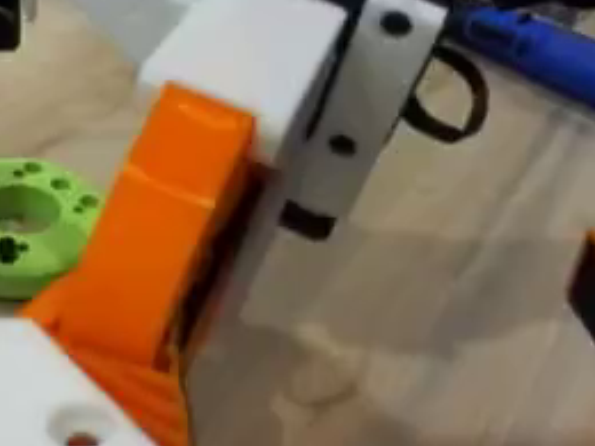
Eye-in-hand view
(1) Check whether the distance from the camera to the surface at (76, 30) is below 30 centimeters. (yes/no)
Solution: no
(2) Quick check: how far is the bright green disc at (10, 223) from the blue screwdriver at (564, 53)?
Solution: Estimated: 45.0 centimeters.
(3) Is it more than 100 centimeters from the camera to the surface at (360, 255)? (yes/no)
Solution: no
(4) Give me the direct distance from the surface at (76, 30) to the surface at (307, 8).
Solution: Somewhere around 43.0 centimeters.
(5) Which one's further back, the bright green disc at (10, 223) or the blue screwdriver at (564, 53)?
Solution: It would be the blue screwdriver.
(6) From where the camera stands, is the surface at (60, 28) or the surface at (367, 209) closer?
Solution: The surface at (367, 209) is the nearer one.
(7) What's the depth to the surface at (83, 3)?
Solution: 27.2 centimeters, roughly.
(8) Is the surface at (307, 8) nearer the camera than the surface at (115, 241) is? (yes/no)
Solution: no
